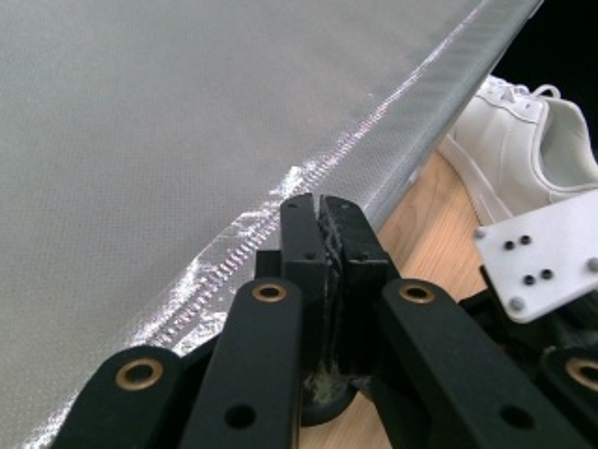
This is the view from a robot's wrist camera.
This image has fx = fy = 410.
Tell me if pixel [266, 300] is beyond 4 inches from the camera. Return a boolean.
false
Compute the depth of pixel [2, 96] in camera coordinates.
0.133 meters
